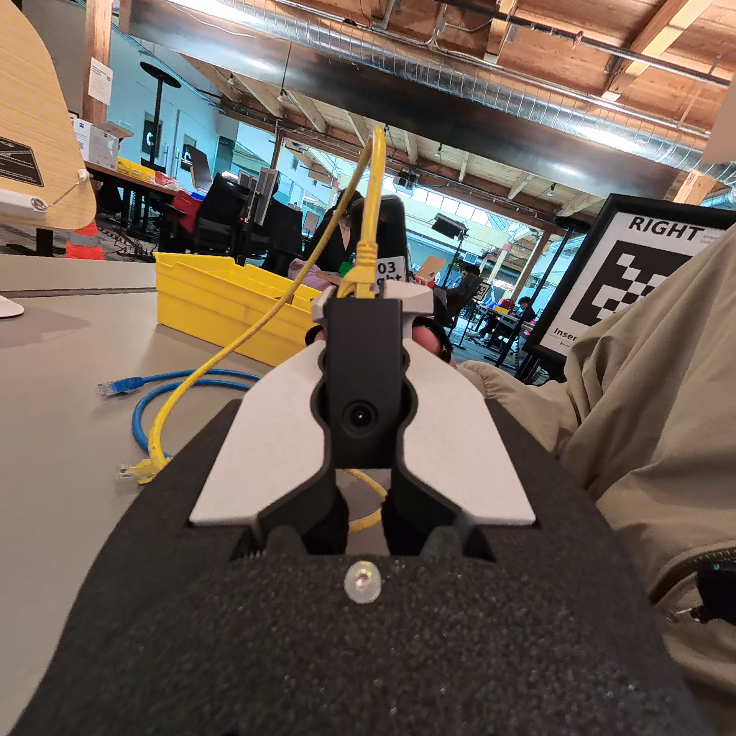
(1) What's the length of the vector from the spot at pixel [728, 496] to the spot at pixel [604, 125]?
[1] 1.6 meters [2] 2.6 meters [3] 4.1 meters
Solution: [3] 4.1 meters
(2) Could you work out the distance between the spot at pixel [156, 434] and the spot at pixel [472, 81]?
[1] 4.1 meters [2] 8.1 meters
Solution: [1] 4.1 meters
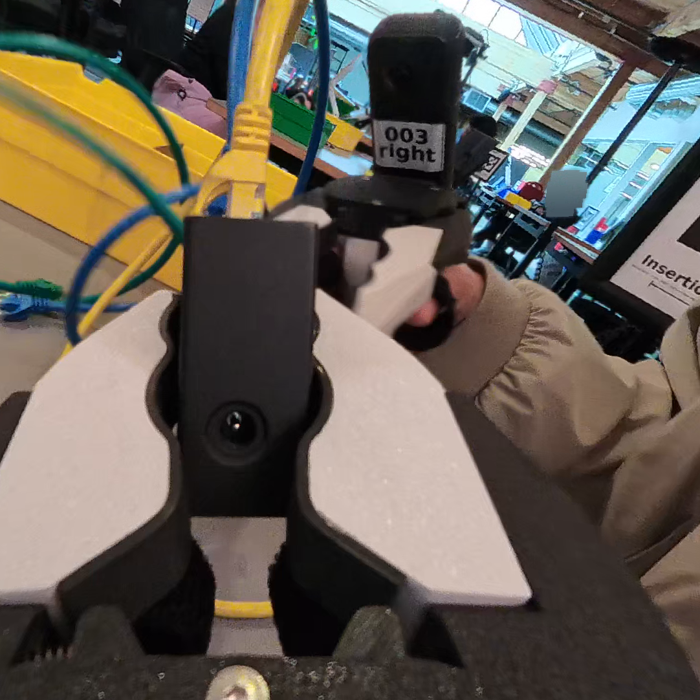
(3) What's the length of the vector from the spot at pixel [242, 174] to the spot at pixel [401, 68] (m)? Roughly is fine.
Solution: 0.2 meters.
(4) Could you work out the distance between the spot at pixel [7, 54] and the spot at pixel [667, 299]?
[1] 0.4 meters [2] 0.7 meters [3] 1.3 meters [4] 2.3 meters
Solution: [2] 0.7 meters
